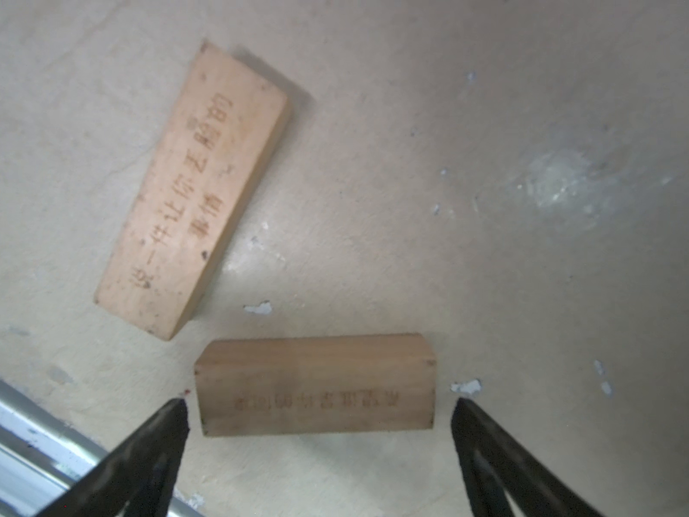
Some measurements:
the spot at pixel x=629, y=144 or the spot at pixel x=510, y=482 nearer to camera spot at pixel x=510, y=482
Is the spot at pixel x=63, y=370 further away from the camera than the spot at pixel x=638, y=424? Yes or no? No.
Please tell me the depth of the spot at pixel x=466, y=51 as seen from the camera. Use cm. Just the number. 8.7
How far apart are the spot at pixel x=466, y=51 and the spot at pixel x=386, y=337 in real space, point to point, in cm? Just the number. 8.6
How much distance separates the camera from the spot at pixel x=386, y=337, in cm? Just the number. 10.4
Checking: how far is the spot at pixel x=63, y=370 from the spot at pixel x=629, y=144, in cm? Just the number. 20.2
Tell me how far into the scene the spot at pixel x=474, y=157 sits, measured from the camera. Use cm. Just the number. 9.4
